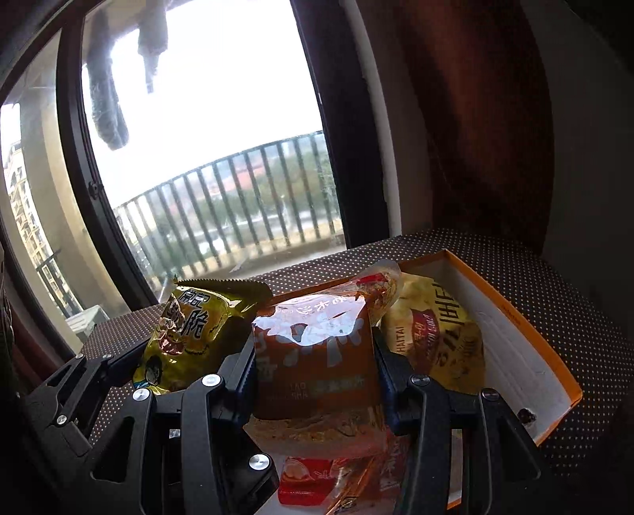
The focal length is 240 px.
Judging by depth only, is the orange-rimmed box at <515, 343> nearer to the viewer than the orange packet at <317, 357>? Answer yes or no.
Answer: no
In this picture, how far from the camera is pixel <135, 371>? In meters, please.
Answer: approximately 0.124 m
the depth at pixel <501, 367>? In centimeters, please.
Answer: approximately 20.2 cm
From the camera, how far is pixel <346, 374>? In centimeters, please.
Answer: approximately 9.4 cm
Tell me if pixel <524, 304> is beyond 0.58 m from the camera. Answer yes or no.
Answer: no
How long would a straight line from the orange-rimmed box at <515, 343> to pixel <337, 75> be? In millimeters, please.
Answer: approximately 644 mm
